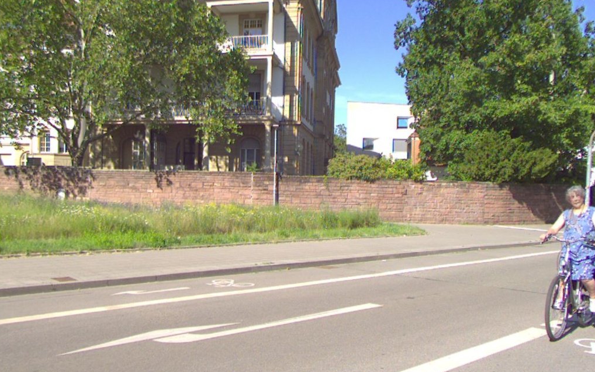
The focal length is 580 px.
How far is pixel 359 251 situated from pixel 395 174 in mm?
16398

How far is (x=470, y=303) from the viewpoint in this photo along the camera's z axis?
8.97 m

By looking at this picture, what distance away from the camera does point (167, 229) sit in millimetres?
16208

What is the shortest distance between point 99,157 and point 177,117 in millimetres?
8549

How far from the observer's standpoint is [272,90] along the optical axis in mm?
42856

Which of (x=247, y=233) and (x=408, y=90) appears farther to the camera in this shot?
(x=408, y=90)

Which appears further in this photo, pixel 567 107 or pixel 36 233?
pixel 567 107

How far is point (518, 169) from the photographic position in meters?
33.5

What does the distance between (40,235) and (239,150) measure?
99.6ft

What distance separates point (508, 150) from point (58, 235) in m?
26.3

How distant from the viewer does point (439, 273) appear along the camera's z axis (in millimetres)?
12504

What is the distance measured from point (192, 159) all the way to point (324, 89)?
14.2 m

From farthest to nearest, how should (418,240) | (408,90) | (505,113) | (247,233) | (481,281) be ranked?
(408,90)
(505,113)
(418,240)
(247,233)
(481,281)

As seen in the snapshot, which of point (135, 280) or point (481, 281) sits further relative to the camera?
point (481, 281)

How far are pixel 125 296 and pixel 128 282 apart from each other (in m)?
1.47

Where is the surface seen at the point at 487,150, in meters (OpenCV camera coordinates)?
(10.20, -1.83, 33.45)

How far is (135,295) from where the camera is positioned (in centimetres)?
859

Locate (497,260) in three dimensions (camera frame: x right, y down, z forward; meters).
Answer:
(4.97, 1.83, 15.46)

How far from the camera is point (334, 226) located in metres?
21.6

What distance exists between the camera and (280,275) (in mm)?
11526

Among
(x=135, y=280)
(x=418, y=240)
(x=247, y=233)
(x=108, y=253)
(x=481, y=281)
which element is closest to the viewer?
(x=135, y=280)

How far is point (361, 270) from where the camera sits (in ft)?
41.9

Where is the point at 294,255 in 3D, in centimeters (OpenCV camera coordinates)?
(-8, 160, 1396)
